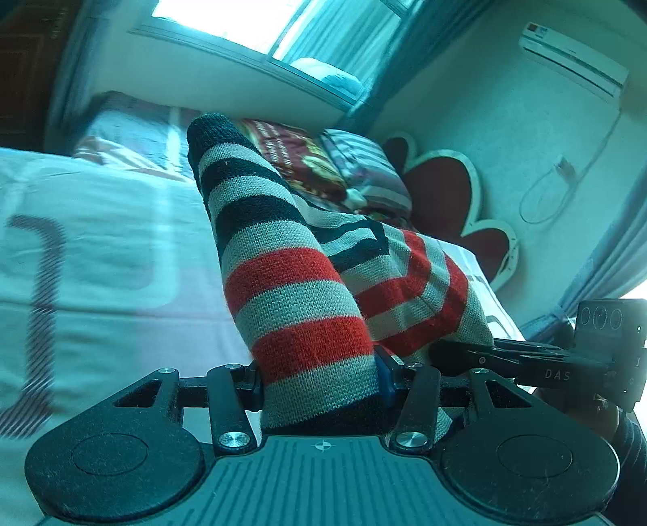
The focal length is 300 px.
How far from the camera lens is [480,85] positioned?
5.291 ft

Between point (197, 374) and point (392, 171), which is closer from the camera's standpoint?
point (197, 374)

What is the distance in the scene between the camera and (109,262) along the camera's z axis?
0.29 meters

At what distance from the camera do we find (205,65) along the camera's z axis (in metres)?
1.29

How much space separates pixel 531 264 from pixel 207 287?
173.7 centimetres

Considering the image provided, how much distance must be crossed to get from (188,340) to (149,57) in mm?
1669

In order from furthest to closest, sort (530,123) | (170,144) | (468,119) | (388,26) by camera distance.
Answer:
(388,26)
(468,119)
(530,123)
(170,144)

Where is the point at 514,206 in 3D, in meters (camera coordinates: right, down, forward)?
(1.171, -0.461, 1.512)

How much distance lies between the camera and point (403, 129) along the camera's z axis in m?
2.09

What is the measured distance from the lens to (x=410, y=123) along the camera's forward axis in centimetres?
205.5

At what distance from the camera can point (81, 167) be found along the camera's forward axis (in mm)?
349

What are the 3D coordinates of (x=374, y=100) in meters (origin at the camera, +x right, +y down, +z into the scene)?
(0.393, -1.305, 1.860)

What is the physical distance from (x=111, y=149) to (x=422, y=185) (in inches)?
73.05

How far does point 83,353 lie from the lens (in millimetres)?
214

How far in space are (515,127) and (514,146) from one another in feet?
0.47

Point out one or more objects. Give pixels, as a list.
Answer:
- striped sweater (291,291)

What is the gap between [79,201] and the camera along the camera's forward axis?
31.0 centimetres

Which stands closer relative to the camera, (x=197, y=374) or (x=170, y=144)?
(x=197, y=374)
